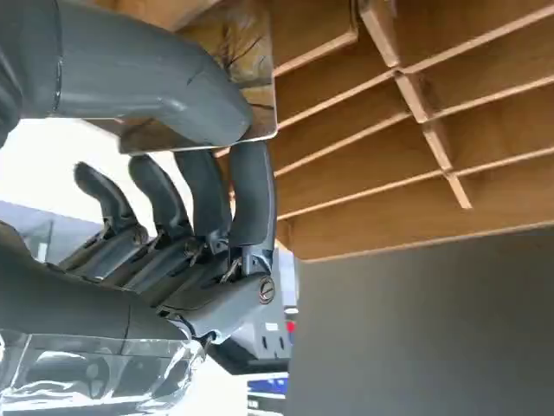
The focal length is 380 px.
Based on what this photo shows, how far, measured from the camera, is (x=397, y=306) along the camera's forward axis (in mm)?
261

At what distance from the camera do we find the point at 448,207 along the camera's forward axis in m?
0.171

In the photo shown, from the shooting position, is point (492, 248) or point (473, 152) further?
point (492, 248)

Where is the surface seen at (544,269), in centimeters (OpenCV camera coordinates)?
(15.2, 3.5, 22.4)

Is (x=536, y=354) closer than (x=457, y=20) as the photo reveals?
No

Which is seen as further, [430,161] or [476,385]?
[476,385]

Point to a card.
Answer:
[248,61]

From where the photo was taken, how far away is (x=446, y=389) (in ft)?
0.718

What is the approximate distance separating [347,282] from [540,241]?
0.124 meters

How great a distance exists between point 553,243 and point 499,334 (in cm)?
6.2

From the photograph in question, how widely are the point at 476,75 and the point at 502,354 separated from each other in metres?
0.160

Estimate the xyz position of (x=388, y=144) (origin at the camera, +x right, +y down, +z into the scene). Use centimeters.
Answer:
(4.8, -2.8, 16.7)

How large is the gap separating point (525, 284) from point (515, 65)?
0.494 feet

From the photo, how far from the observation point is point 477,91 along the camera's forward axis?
12.7cm

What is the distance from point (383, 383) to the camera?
0.239 meters

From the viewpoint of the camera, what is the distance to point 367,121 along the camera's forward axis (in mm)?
144

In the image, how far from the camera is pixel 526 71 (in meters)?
0.121

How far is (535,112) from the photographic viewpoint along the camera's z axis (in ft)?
0.458
